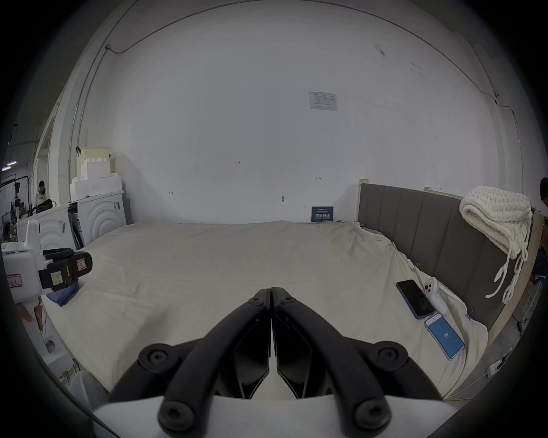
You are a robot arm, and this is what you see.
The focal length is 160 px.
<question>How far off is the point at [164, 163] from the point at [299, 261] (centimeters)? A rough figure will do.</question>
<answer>About 139 cm apart.</answer>
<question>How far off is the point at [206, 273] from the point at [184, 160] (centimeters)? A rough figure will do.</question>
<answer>About 107 cm apart.</answer>
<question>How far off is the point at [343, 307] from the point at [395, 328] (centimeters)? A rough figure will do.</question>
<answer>About 16 cm apart.</answer>
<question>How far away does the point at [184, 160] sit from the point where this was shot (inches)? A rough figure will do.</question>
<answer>46 in or so.</answer>
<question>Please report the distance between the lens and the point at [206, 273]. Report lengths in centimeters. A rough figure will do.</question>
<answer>About 55 cm from the camera.</answer>
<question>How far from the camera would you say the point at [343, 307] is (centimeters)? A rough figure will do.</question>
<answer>About 38 cm from the camera.</answer>
